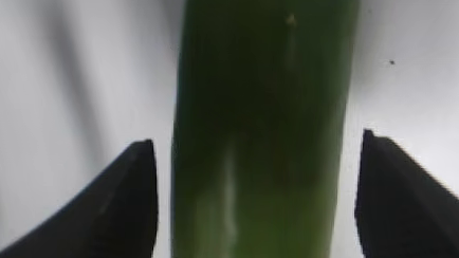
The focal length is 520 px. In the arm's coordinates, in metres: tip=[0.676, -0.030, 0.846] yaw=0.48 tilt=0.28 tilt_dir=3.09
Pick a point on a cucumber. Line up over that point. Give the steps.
Cucumber: at (265, 98)
Spot straight below the gripper: (257, 176)
Offset right in the image: about 0.002 m
Offset up in the image: about 0.019 m
Image right, in the arm's axes = (cos(yaw), sin(yaw)) = (cos(0.48), sin(0.48)) = (0.887, 0.462)
Image up, in the arm's axes = (-sin(yaw), cos(yaw)) = (-0.462, 0.887)
Move = offset right * image right + offset up * image up = 0.002 * (0.887, 0.462) + 0.019 * (-0.462, 0.887) = (-0.007, 0.018) m
New position = tip + move = (0.676, -0.030) + (-0.007, 0.018) = (0.669, -0.012) m
Distance to move = sqrt((-0.007)^2 + 0.018^2) = 0.019 m
Already lined up (within 0.02 m)? 0.019 < 0.02, so yes
